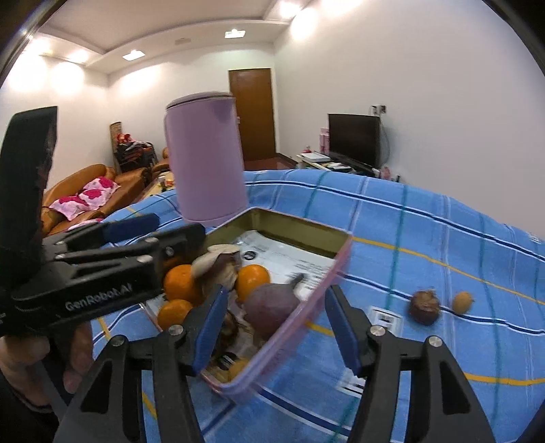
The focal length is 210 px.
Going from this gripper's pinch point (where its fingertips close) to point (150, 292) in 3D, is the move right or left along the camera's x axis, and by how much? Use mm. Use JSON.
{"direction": "left", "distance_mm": 56}

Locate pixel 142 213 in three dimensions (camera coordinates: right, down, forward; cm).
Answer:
(-27.4, -4.5, 36.7)

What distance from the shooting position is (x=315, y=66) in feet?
6.66

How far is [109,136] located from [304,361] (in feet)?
15.61

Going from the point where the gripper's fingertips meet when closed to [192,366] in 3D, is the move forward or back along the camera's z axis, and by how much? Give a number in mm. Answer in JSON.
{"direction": "back", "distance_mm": 70}

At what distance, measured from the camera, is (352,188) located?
33.7 centimetres

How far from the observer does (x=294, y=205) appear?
0.36 meters

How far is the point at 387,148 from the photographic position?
144.9 cm

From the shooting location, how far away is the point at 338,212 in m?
0.32

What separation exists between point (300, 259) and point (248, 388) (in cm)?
17.2

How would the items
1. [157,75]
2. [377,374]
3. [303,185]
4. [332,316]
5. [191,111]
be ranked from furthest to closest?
[157,75], [303,185], [191,111], [332,316], [377,374]

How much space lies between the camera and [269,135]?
406.4cm

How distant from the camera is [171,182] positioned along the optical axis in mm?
1726

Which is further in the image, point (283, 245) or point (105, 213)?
point (105, 213)

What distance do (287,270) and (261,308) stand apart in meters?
0.10

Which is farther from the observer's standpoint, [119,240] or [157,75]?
[157,75]

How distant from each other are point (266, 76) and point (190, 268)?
4.58 meters

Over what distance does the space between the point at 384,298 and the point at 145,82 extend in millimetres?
4801

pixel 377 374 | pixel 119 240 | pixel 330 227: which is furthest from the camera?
pixel 330 227

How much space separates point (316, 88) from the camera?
7.240 feet

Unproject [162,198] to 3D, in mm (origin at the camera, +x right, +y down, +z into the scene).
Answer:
(-252, -80, 413)

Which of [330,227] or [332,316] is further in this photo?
[330,227]

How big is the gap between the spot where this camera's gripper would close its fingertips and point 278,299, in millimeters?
21

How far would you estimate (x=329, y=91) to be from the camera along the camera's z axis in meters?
1.96

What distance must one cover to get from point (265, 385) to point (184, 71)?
15.310 ft

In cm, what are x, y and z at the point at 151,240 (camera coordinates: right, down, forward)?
(-6.8, 0.3, 10.1)

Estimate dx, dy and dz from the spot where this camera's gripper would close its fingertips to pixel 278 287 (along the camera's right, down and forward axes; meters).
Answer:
(0.002, 0.004, 0.028)
